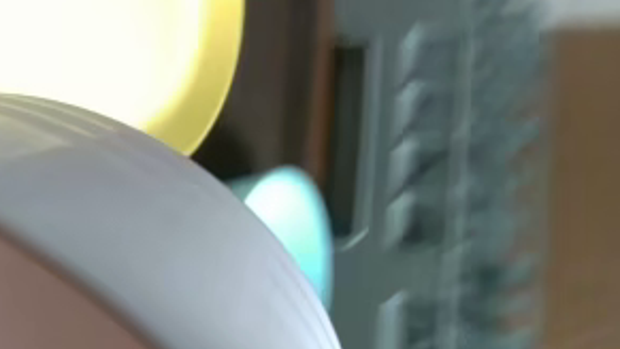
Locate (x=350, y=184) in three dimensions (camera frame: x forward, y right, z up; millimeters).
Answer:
(504, 30, -8)

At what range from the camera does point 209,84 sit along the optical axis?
13.58 inches

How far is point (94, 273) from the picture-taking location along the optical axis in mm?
64

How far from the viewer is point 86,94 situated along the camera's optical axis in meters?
0.286

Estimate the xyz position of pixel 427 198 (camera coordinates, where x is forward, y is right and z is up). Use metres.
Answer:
(0.480, 0.082, -0.018)

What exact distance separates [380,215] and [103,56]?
0.250m

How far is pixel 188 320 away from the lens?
0.226ft

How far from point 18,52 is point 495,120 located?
683mm

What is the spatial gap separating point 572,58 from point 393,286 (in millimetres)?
757

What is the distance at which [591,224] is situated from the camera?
40.92 inches

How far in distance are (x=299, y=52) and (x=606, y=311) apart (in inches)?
30.00

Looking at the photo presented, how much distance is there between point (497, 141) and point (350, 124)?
41.3cm

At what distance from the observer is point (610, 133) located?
1050mm

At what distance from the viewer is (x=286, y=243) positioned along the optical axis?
15.35 inches

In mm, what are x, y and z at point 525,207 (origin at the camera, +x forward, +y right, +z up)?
(911, 287, -45)

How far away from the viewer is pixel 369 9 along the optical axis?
1.680ft

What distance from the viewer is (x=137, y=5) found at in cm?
31.4
